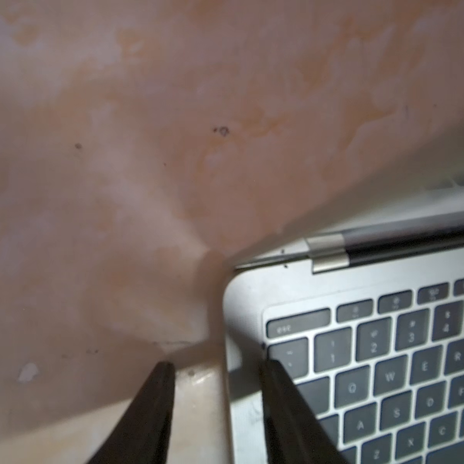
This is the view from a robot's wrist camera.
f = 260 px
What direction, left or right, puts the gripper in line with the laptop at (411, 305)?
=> right
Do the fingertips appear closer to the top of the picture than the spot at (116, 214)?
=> no
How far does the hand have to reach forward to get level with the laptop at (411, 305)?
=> about 0.02 m
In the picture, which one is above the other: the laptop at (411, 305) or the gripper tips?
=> the laptop at (411, 305)
